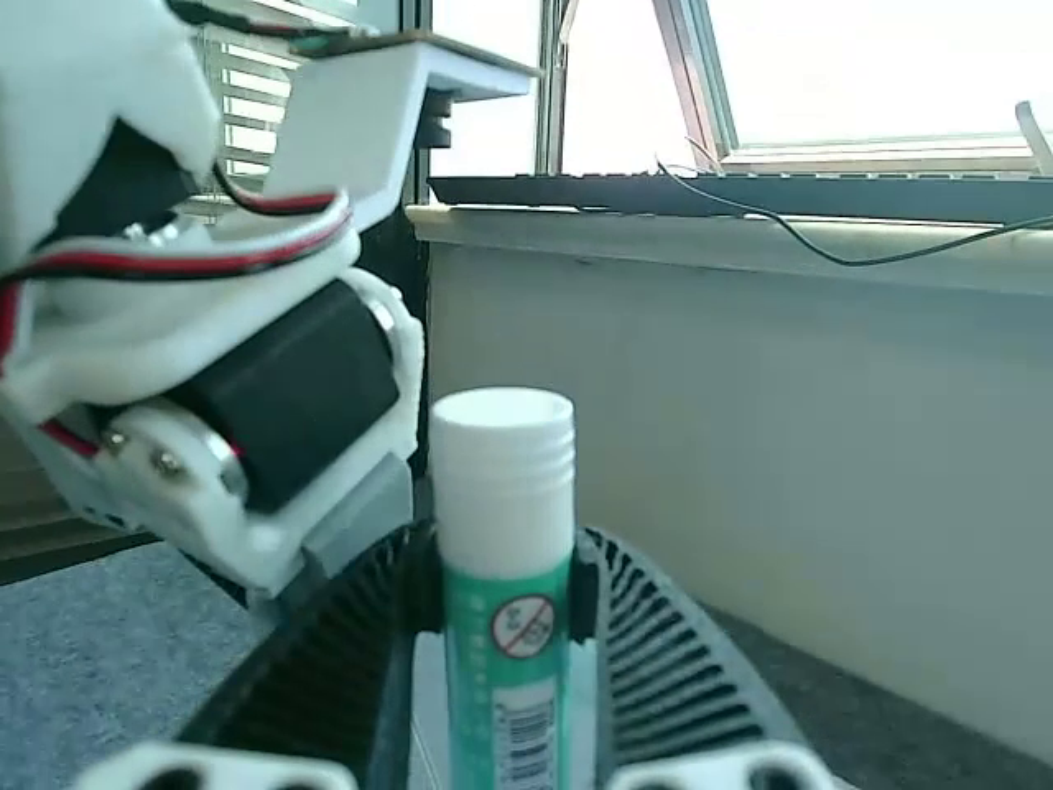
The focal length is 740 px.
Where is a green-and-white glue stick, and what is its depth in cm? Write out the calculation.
Pixel: (502, 562)
Edge pixels: (443, 588), (568, 588)
Apparent size = 568 - 443 = 125 px
True size ≈ 2.0 cm
Depth = focal length · true size / apparent size = 740 · 2.0 / 125 = 11.8 cm
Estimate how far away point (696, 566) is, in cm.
51.4
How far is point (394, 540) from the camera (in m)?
0.120
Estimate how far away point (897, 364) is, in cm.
40.5
